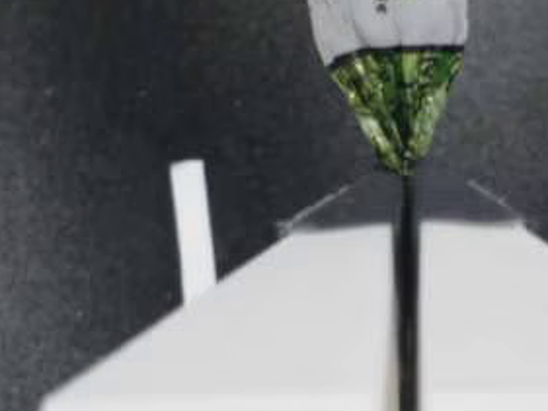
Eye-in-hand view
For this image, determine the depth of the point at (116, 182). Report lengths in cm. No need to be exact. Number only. 33
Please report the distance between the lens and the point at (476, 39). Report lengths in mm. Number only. 347
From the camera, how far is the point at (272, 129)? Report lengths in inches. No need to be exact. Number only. 13
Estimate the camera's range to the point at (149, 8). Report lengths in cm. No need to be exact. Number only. 34
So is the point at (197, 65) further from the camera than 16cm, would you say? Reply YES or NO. YES.
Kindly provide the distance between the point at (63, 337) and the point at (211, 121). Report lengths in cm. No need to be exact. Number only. 7
